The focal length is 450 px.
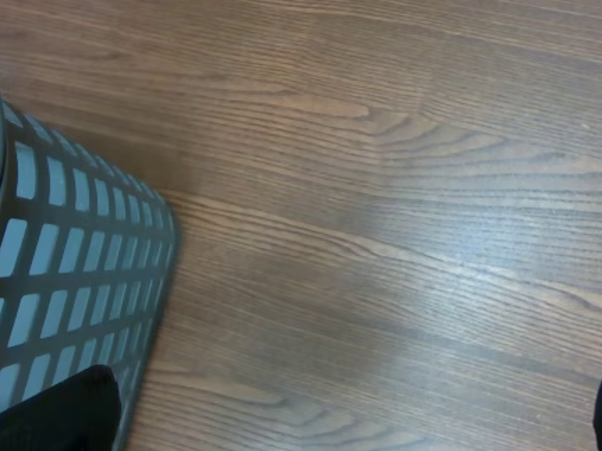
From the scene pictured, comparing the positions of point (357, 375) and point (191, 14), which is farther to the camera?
point (191, 14)

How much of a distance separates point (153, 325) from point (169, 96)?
22.6 cm

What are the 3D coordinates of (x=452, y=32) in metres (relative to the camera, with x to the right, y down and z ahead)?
(0.147, -0.187, 0.427)

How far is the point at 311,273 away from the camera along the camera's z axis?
16.94 inches

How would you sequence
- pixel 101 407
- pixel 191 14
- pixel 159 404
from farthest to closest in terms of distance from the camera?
pixel 191 14, pixel 159 404, pixel 101 407

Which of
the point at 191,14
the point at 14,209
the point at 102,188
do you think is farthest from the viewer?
the point at 191,14

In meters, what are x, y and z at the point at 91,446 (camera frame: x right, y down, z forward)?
(-0.039, 0.041, 0.087)

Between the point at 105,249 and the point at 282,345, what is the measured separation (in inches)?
7.66

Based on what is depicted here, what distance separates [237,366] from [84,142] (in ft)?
0.905

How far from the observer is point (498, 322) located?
393 millimetres

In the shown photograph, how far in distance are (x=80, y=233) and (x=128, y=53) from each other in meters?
0.292

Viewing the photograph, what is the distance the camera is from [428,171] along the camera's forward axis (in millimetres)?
418

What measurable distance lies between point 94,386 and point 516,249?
15.31 inches

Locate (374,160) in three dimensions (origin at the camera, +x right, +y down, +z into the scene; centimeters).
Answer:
(7.1, -6.2, 42.9)

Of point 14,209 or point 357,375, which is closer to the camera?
point 14,209

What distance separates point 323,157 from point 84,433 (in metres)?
0.374

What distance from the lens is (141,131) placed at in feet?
1.566

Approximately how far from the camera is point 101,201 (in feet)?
0.935

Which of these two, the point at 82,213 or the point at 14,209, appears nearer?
the point at 14,209

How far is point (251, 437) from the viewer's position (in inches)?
16.80

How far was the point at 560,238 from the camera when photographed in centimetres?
38.9

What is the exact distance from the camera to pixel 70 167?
25.7 cm

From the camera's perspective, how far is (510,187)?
40.2cm
